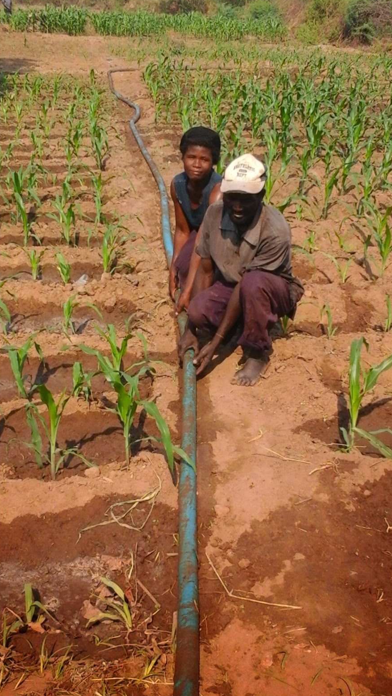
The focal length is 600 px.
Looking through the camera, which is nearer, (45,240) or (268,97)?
(45,240)

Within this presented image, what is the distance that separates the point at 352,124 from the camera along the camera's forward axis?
6386mm

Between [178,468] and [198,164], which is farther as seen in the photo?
[198,164]

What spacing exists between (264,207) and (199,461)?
1.38 m

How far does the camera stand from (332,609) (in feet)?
7.01

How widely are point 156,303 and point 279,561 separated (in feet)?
7.19

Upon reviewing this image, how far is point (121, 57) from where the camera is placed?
14.9 metres

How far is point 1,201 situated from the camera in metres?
5.83

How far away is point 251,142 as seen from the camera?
22.9 feet

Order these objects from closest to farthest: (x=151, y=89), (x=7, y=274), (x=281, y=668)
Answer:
(x=281, y=668) < (x=7, y=274) < (x=151, y=89)

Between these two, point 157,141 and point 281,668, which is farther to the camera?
point 157,141

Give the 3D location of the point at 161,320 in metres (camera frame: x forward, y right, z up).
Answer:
(3.97, -0.22, 0.18)

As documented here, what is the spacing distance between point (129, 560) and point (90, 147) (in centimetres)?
601

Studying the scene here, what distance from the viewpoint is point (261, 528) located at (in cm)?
248

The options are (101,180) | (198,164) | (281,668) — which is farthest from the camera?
(101,180)

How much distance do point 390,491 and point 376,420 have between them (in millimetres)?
539

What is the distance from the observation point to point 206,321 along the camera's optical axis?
3.45m

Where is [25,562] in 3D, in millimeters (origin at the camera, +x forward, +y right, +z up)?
(2408, -668, -840)

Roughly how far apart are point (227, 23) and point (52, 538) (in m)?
19.7

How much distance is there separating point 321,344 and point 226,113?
5.49m

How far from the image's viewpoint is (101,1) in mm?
30137

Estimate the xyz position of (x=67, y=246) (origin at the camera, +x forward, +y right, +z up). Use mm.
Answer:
(4936, -1041, 825)

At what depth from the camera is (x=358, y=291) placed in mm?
4247
